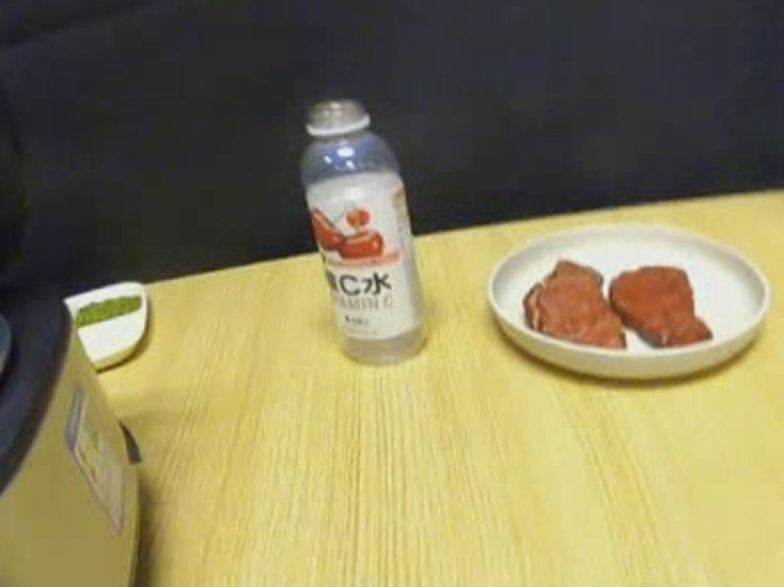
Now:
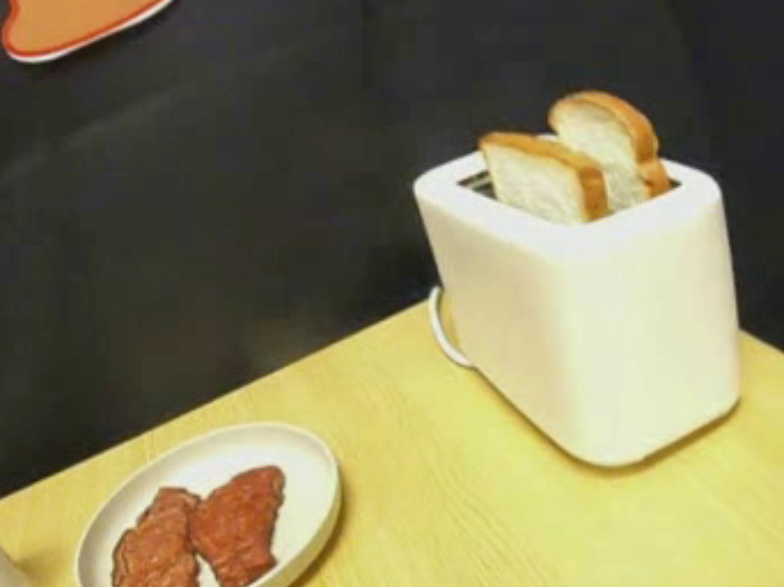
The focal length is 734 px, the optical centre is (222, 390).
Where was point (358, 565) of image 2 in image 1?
[775, 362]
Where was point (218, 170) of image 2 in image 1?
[649, 16]
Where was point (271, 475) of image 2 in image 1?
[678, 274]
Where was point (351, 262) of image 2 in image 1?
[723, 140]
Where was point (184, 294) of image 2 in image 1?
[584, 113]
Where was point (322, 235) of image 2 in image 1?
[712, 103]
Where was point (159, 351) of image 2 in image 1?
[541, 159]
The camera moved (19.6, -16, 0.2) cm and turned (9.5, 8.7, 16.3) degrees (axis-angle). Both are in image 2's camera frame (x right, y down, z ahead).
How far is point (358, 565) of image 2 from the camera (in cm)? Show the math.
In image 1: (775, 362)
Lens distortion: too large to triangulate
Estimated depth ~ 41.3 cm
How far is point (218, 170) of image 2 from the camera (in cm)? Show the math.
In image 1: (649, 16)
Lens distortion: too large to triangulate
Estimated depth ~ 61.0 cm
